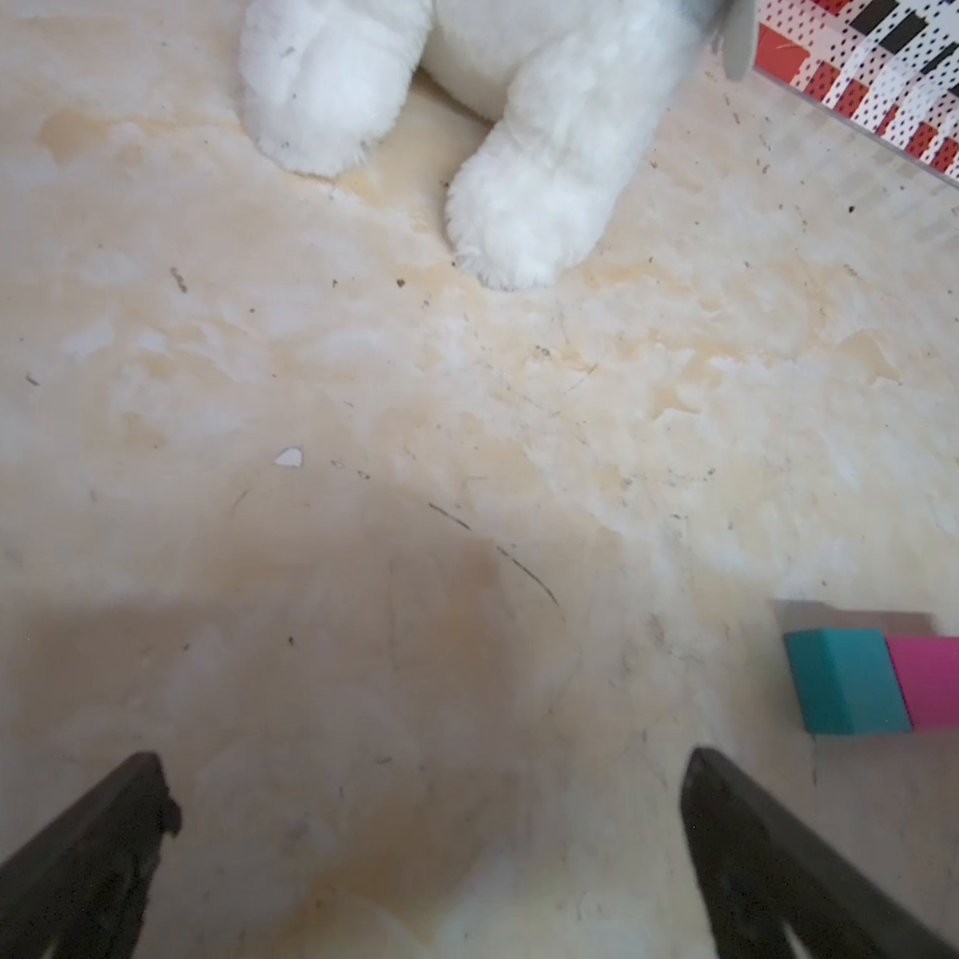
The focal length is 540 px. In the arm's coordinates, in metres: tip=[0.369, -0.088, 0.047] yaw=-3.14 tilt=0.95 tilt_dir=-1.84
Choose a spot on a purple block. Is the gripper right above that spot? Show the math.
Purple block: pixel (948, 667)
Going straight down, the gripper lands at: (365, 770)
Error right in the picture ≈ 0.204 m
Error up in the picture ≈ 0.028 m
Picture right, in the arm's axes = (cos(yaw), sin(yaw)) = (cos(-3.14), sin(-3.14)) = (-1.000, -0.002)
Picture up, in the arm's axes = (-sin(yaw), cos(yaw)) = (0.002, -1.000)
Move = error right × picture right + error up × picture up = 0.204 × (-1.000, -0.002) + 0.028 × (0.002, -1.000) = (-0.204, -0.028) m
Goal = tip + move = (0.369, -0.088) + (-0.204, -0.028) = (0.165, -0.116) m
Length of the move = √((-0.204)² + (-0.028)²) = 0.206 m
Lined up (within 0.02 m)? 0.206 ≥ 0.02, so no
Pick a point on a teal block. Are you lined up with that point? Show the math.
Teal block: pixel (841, 661)
Going straight down, the gripper lands at: (365, 770)
Error right in the picture ≈ 0.150 m
Error up in the picture ≈ 0.028 m
Picture right, in the arm's axes = (cos(yaw), sin(yaw)) = (cos(-3.14), sin(-3.14)) = (-1.000, -0.002)
Picture up, in the arm's axes = (-sin(yaw), cos(yaw)) = (0.002, -1.000)
Move = error right × picture right + error up × picture up = 0.150 × (-1.000, -0.002) + 0.028 × (0.002, -1.000) = (-0.150, -0.028) m
Goal = tip + move = (0.369, -0.088) + (-0.150, -0.028) = (0.219, -0.116) m
Length of the move = √((-0.150)² + (-0.028)²) = 0.153 m
Lined up (within 0.02 m)? 0.153 ≥ 0.02, so no
